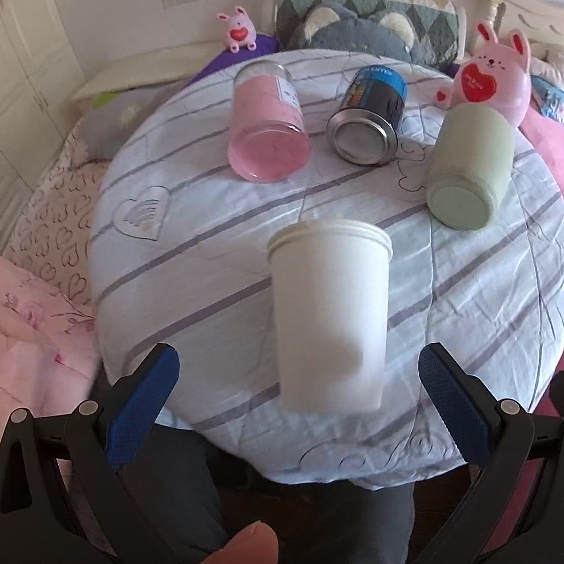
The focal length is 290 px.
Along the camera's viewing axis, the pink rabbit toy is 239 millimetres out.
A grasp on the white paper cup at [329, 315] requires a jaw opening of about 59 millimetres.
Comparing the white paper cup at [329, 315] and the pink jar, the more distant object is the pink jar.
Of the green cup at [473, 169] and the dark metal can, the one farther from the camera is the dark metal can.
